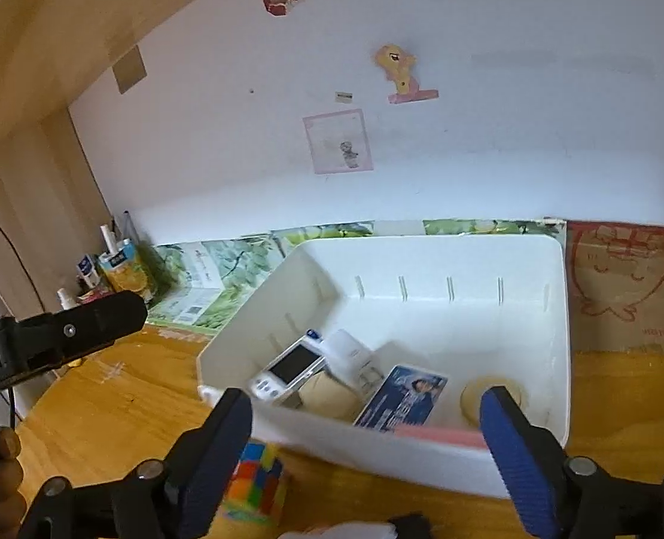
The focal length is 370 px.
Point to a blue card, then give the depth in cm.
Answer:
[404,395], 29.0 cm

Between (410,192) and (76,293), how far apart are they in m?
0.63

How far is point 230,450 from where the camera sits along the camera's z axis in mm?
92

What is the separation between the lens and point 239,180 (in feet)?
1.58

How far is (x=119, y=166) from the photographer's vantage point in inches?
22.82

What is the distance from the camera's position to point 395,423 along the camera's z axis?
26.9 cm

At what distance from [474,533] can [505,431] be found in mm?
189

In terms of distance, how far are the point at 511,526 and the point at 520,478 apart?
19.4cm

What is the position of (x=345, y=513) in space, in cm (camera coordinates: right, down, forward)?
(0.7, 19.2, 24.6)

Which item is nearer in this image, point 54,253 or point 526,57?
point 526,57

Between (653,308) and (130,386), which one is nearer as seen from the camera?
(653,308)

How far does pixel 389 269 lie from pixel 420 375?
164 mm

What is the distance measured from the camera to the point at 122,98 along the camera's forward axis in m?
0.48

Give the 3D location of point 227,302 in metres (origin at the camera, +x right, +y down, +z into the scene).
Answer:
(-0.172, 0.052, 0.587)

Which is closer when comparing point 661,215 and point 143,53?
point 661,215

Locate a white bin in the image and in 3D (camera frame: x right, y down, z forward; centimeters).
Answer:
(392, 455), at (3.9, 12.5, 22.4)

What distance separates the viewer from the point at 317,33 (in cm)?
32.6

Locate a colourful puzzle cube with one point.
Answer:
(258, 481)

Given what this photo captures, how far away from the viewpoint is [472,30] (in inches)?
10.39

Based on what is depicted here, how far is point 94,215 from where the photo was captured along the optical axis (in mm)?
640
